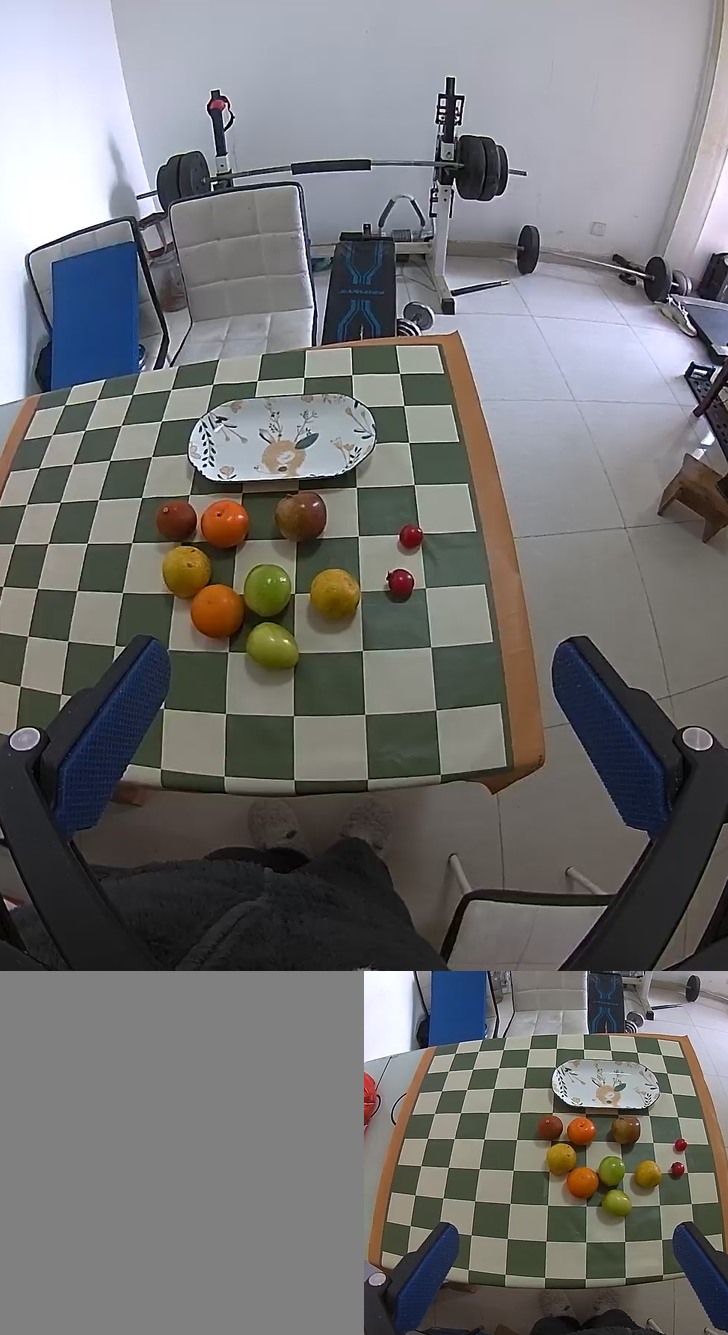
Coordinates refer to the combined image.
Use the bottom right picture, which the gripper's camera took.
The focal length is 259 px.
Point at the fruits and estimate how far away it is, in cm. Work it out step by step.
Pixel: (611, 1171)
Opposite edges: (611, 1156), (611, 1186)
Span in pixels = 1186 - 1156 = 30 px
Physical span ~ 6.1 cm
Depth = focal length * physical span / span in pixels = 259 * 6.1 / 30 = 52.7 cm
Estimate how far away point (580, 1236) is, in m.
0.497
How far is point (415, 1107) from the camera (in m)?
0.638
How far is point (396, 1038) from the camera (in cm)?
95.4
